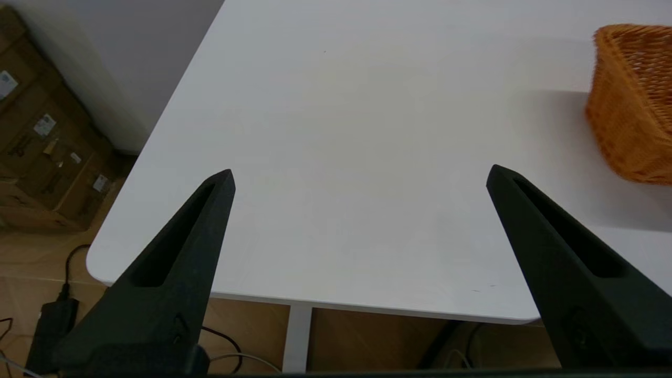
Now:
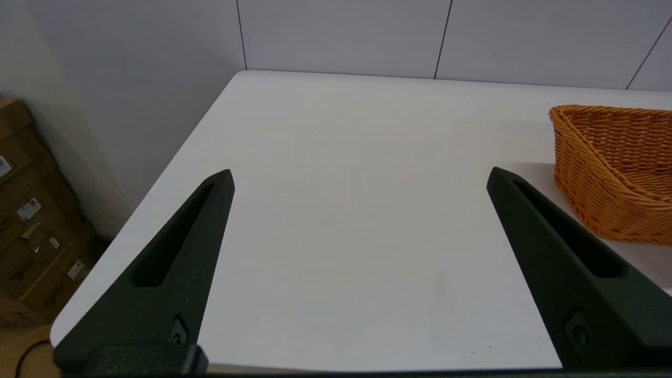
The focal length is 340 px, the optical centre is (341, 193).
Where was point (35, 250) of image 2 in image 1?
[59, 165]
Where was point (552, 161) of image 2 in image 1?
[586, 90]
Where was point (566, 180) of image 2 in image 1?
[598, 115]
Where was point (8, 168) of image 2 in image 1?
[14, 83]
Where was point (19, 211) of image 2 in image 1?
[35, 127]
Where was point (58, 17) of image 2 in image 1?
out of view
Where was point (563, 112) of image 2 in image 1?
[611, 34]
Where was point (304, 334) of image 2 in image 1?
[317, 269]
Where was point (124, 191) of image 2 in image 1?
[134, 107]
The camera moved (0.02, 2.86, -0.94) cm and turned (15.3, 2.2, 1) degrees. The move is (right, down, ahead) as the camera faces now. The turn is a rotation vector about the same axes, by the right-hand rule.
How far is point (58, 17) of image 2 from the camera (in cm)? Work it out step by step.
Same point in image 1: out of view, so can't triangulate
Depth by eye ≈ 65.1 cm
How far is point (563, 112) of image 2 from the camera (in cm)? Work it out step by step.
Same point in image 1: (611, 34)
Lens distortion: small
Without the rotation = (611, 34) rotated by (-15.3, -2.2, -1) degrees = (568, 133)
Parallax in y = 133 − 112 = 21 px
Pixels from centre = 133 − 193 = -60 px
Depth = (focal length × move down − pixels from centre × move ahead) / parallax = (340 × 2.86 − (-60) × (-0.94)) / 21 = (972.4 − 56.4) / 21 = 916 / 21 = 43.6 cm
